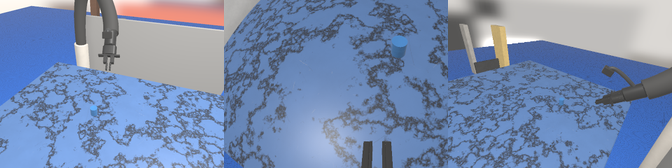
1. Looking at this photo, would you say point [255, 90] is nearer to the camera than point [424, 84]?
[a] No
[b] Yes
a
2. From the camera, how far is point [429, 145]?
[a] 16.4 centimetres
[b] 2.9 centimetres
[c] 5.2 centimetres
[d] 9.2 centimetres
a
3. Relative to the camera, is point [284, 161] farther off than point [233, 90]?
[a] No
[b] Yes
a
